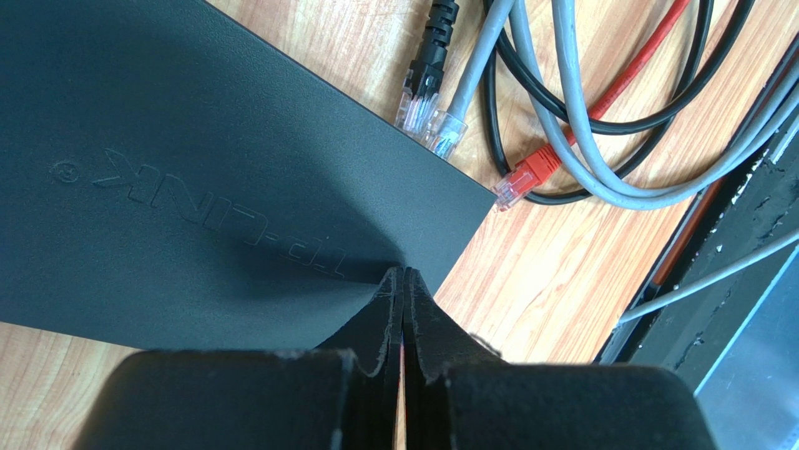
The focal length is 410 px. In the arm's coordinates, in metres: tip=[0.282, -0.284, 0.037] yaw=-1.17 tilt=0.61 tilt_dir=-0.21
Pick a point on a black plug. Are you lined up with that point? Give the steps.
Black plug: at (420, 94)
Where the gripper would land if it went straight down: (398, 274)
Error right in the picture ~ 0.012 m
Error up in the picture ~ 0.064 m
Picture right, in the arm's axes = (cos(yaw), sin(yaw)) = (cos(-1.17), sin(-1.17)) = (0.390, -0.921)
Picture up, in the arm's axes = (-sin(yaw), cos(yaw)) = (0.921, 0.390)
Move = error right * picture right + error up * picture up = 0.012 * (0.390, -0.921) + 0.064 * (0.921, 0.390) = (0.064, 0.014) m
Target = tip + move = (0.282, -0.284) + (0.064, 0.014) = (0.346, -0.270) m
Length of the move = sqrt(0.064**2 + 0.014**2) = 0.066 m
Lined up (within 0.02 m)? 0.066 >= 0.02, so no
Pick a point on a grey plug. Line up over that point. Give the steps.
Grey plug: at (446, 134)
Where the gripper would land if it went straight down: (398, 274)
Error right in the picture ~ 0.021 m
Error up in the picture ~ 0.051 m
Picture right, in the arm's axes = (cos(yaw), sin(yaw)) = (cos(-1.17), sin(-1.17)) = (0.390, -0.921)
Picture up, in the arm's axes = (-sin(yaw), cos(yaw)) = (0.921, 0.390)
Move = error right * picture right + error up * picture up = 0.021 * (0.390, -0.921) + 0.051 * (0.921, 0.390) = (0.055, 0.001) m
Target = tip + move = (0.282, -0.284) + (0.055, 0.001) = (0.337, -0.283) m
Length of the move = sqrt(0.055**2 + 0.001**2) = 0.055 m
Already lined up (within 0.02 m)? 0.055 >= 0.02, so no
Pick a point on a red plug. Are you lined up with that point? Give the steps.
Red plug: at (522, 180)
Where the gripper would land if it went straight down: (398, 274)
Error right in the picture ~ 0.063 m
Error up in the picture ~ 0.028 m
Picture right, in the arm's axes = (cos(yaw), sin(yaw)) = (cos(-1.17), sin(-1.17)) = (0.390, -0.921)
Picture up, in the arm's axes = (-sin(yaw), cos(yaw)) = (0.921, 0.390)
Move = error right * picture right + error up * picture up = 0.063 * (0.390, -0.921) + 0.028 * (0.921, 0.390) = (0.050, -0.047) m
Target = tip + move = (0.282, -0.284) + (0.050, -0.047) = (0.332, -0.331) m
Length of the move = sqrt(0.050**2 + (-0.047)**2) = 0.069 m
Lined up (within 0.02 m)? 0.069 >= 0.02, so no
